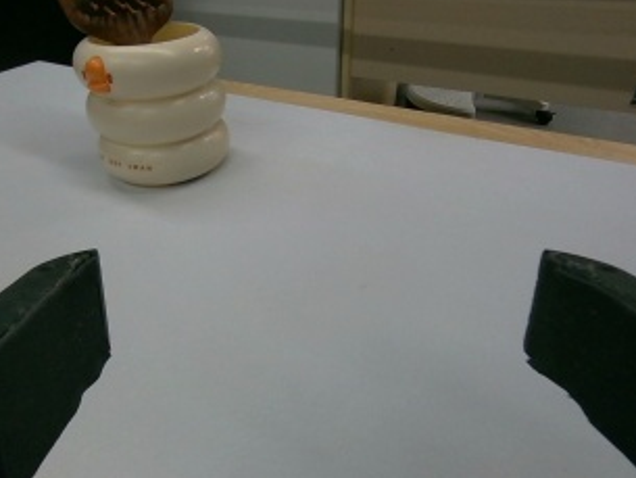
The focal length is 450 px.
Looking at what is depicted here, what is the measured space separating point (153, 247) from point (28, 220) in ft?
0.330

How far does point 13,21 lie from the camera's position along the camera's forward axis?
0.867 m

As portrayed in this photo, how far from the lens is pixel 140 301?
0.234m

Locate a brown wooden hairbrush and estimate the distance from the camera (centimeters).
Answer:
(115, 11), 29.4 centimeters

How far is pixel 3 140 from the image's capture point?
39.7cm

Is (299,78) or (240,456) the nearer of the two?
(240,456)

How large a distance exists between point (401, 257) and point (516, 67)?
4.103ft

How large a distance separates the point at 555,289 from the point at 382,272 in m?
0.172

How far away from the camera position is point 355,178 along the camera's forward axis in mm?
349

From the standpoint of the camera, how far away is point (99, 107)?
0.295 meters

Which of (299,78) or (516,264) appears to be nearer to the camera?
(516,264)

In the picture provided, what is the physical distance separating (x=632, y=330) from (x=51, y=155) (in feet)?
1.375

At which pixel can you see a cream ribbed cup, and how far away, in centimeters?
(151, 103), 29.3 centimeters

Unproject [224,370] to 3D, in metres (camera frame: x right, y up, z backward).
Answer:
(-0.043, -0.060, -0.201)

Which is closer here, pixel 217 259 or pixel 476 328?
pixel 476 328

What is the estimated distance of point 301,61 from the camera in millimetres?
1545

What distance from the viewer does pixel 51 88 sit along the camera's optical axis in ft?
1.707

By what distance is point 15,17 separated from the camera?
2.854 feet

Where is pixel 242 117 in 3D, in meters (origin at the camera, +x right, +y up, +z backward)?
(-0.076, 0.121, -0.447)
